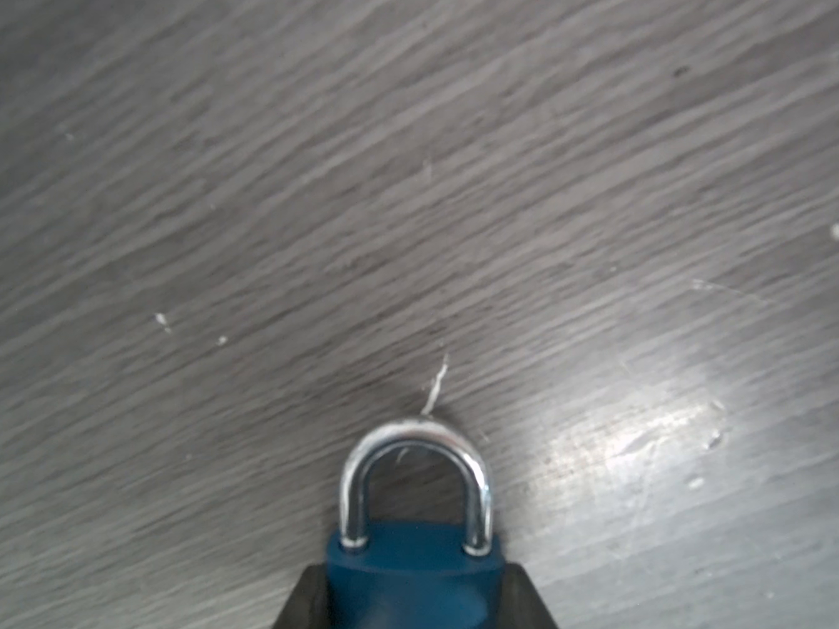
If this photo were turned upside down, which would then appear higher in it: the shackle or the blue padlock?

the blue padlock

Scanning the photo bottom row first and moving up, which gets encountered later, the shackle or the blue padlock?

the shackle

